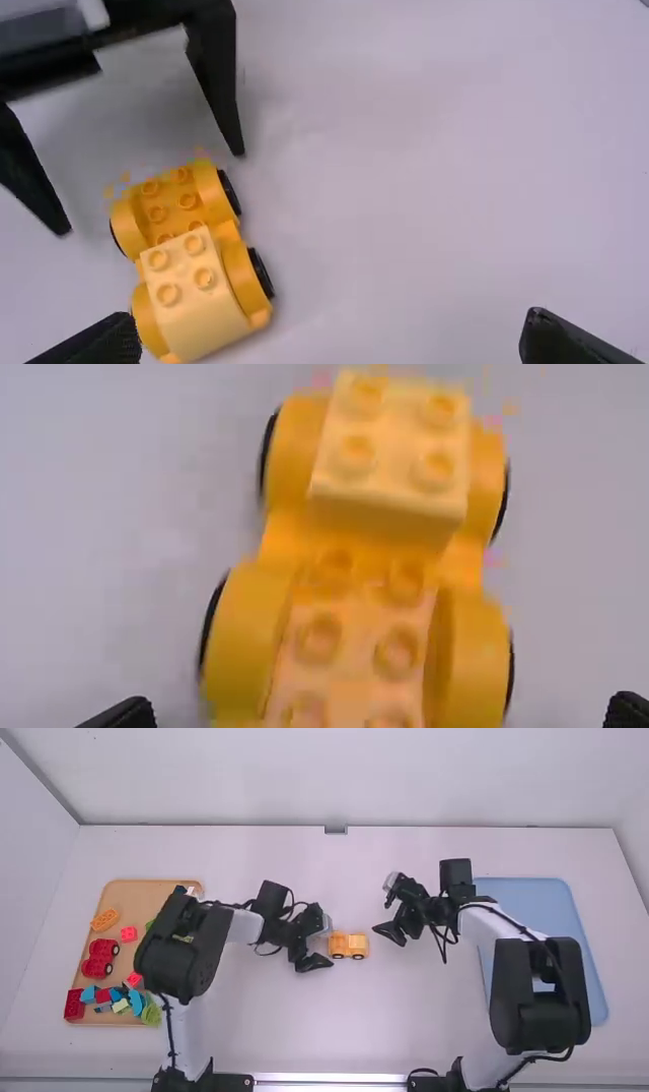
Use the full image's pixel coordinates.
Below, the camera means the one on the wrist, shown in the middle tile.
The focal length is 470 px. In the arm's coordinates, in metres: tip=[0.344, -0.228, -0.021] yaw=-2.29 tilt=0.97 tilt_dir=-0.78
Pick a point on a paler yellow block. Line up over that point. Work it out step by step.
Paler yellow block: pixel (393, 446)
Going straight down, the gripper lands at: (381, 721)
Gap right in the picture ≈ 0.001 m
Gap up in the picture ≈ 0.052 m
Picture right, in the arm's axes = (cos(yaw), sin(yaw)) = (cos(-2.29), sin(-2.29)) = (-0.659, -0.752)
Picture up, in the arm's axes = (-sin(yaw), cos(yaw)) = (0.752, -0.659)
Move = gap right · picture right + gap up · picture up = 0.001 · (-0.659, -0.752) + 0.052 · (0.752, -0.659) = (0.038, -0.035) m
Goal = tip + move = (0.344, -0.228) + (0.038, -0.035) = (0.382, -0.263) m
Length of the move = √(0.038² + (-0.035)²) = 0.052 m
Lined up before the move (within 0.02 m)? 0.052 ≥ 0.02, so no
